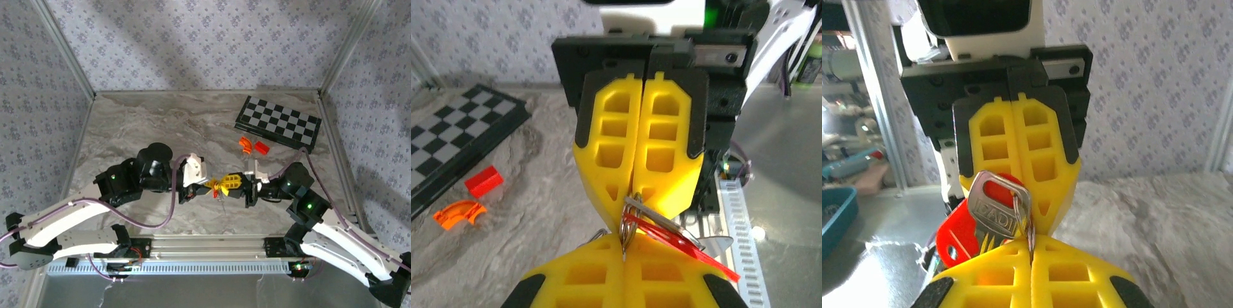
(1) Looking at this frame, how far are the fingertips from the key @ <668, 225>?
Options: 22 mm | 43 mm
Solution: 22 mm
